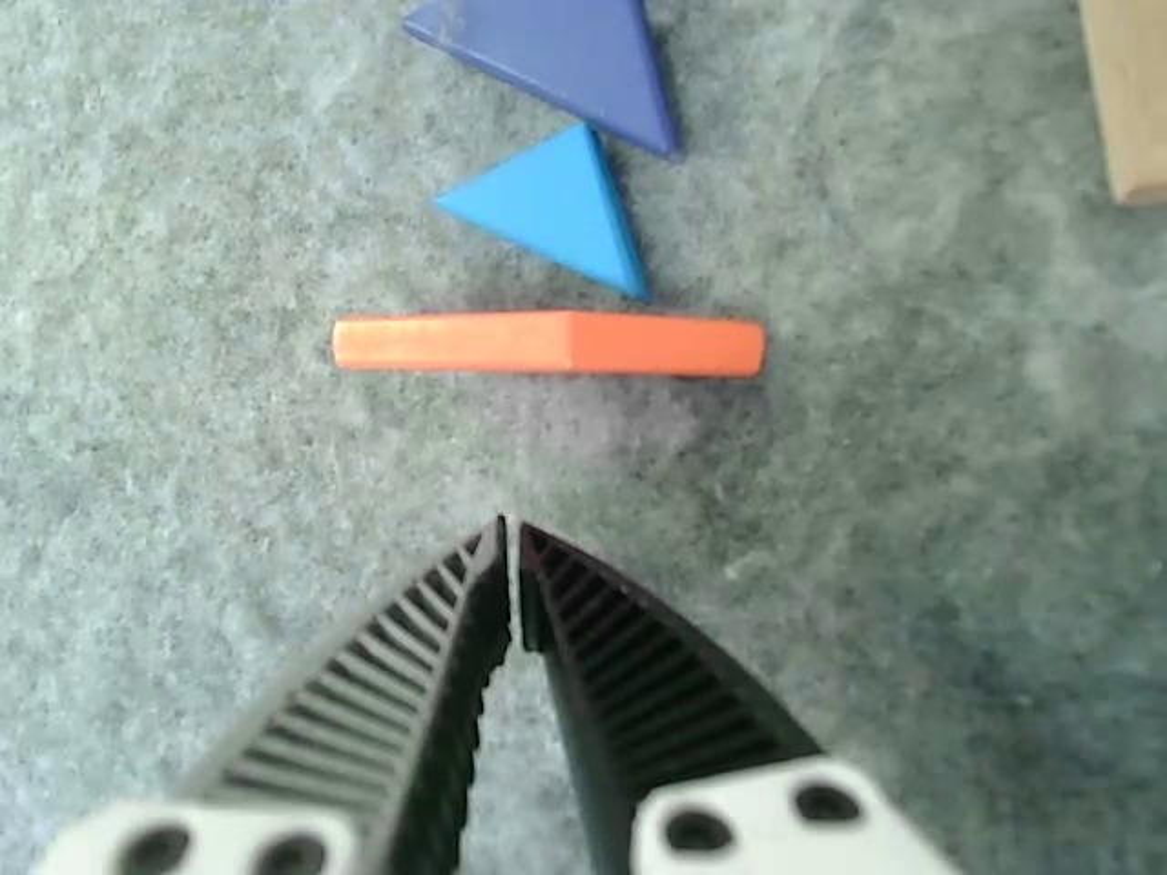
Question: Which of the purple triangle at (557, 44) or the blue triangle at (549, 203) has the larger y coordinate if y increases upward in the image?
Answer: the purple triangle

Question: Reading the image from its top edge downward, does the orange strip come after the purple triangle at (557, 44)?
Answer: yes

